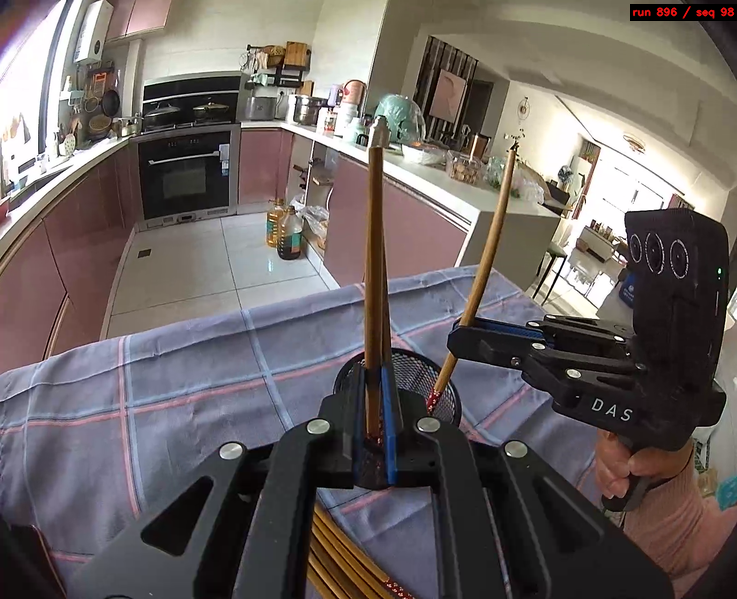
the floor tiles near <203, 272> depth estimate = 1.49 m.
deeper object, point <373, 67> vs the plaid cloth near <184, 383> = Point <373, 67>.
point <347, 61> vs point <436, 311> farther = Point <347, 61>.
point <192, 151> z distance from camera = 1.57 m.
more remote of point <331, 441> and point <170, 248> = Point <170, 248>.
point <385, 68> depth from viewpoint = 1.32 m.
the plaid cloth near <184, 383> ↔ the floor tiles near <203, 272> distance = 1.52 m.
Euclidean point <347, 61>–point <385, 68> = 0.38 m.
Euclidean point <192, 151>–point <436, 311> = 2.13 m.
